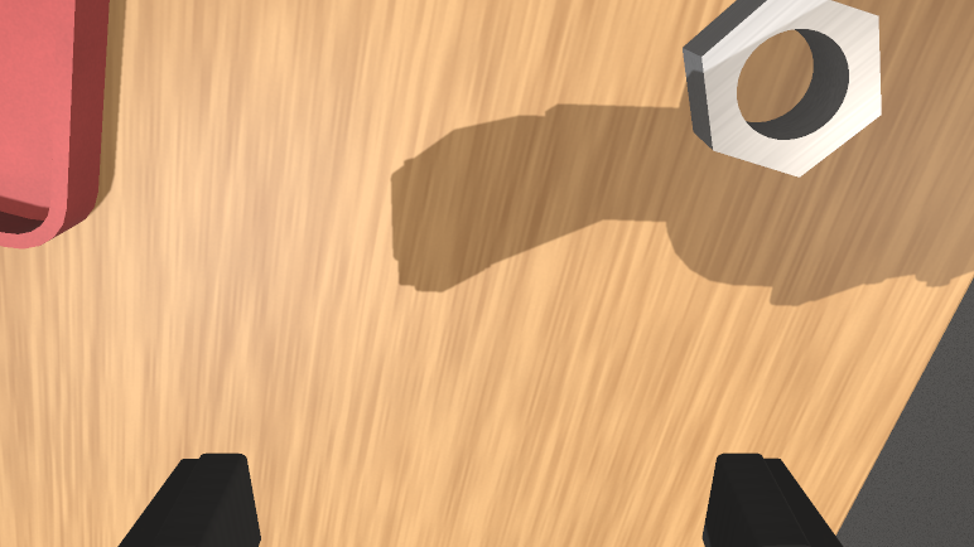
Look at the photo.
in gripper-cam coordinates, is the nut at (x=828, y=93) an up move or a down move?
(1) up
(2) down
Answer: (1) up
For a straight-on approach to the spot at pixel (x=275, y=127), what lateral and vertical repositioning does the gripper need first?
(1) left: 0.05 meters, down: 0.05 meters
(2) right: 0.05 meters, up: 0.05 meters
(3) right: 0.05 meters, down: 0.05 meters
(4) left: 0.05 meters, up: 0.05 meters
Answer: (4) left: 0.05 meters, up: 0.05 meters
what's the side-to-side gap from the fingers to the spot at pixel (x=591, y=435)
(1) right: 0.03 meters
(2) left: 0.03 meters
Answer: (1) right: 0.03 meters
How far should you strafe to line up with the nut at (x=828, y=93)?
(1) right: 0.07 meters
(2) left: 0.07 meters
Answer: (1) right: 0.07 meters
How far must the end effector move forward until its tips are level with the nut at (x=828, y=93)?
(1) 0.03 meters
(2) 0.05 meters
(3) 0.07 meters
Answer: (2) 0.05 meters
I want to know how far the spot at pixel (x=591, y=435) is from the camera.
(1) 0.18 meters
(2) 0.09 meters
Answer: (1) 0.18 meters
